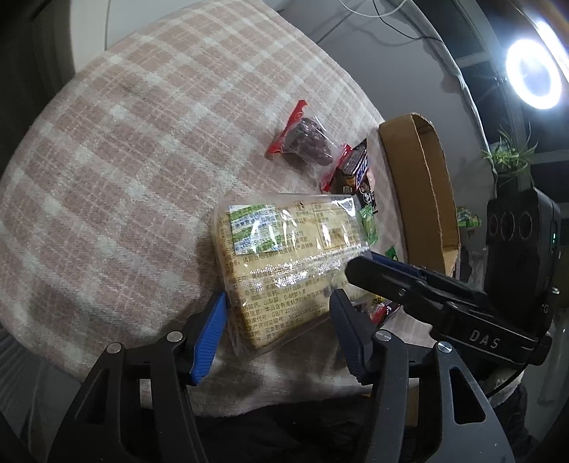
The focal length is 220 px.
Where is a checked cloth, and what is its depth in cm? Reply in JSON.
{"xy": [117, 185], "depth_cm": 10.6}
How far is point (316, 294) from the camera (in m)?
0.135
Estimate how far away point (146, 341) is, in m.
0.108
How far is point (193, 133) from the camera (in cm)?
13.5
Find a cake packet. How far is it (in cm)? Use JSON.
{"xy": [284, 263], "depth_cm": 12.7}
